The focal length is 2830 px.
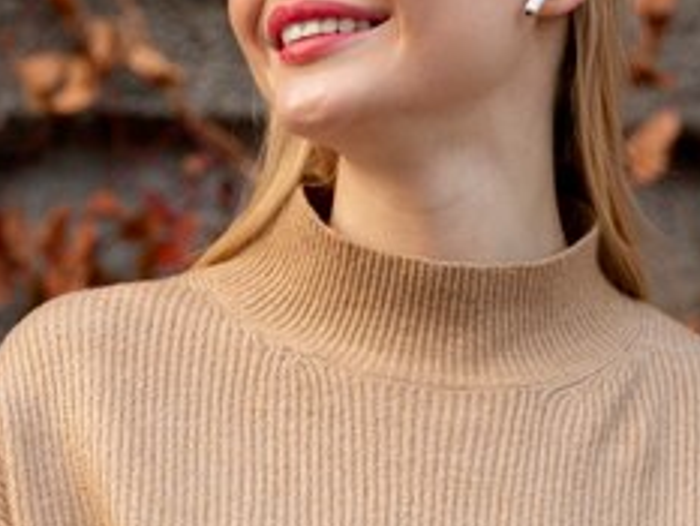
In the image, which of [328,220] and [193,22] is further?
[193,22]

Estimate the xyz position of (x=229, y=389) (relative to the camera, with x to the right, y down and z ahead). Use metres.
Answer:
(-0.09, 0.09, 2.09)

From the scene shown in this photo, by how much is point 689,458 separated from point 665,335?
6.1 inches

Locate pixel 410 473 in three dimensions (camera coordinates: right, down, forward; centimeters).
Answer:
(4, 15, 206)

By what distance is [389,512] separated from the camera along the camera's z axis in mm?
2037

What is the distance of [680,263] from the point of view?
122 inches

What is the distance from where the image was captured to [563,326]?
2.19m

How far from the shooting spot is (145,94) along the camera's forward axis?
3082 millimetres

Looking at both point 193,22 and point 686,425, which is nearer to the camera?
point 686,425

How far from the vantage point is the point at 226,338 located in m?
2.13

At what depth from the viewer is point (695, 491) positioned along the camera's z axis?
83.9 inches

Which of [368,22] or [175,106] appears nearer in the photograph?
[368,22]

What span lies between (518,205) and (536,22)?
14 cm

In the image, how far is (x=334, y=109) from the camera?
2.02 meters

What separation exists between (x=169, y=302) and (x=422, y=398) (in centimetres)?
21

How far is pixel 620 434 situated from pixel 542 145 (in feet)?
0.78

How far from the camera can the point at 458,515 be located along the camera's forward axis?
2.04 metres

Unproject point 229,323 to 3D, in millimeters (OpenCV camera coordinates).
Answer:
(-91, 45, 2140)

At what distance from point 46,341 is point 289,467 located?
21 cm

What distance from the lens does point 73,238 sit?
120 inches

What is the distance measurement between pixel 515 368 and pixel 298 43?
305 millimetres
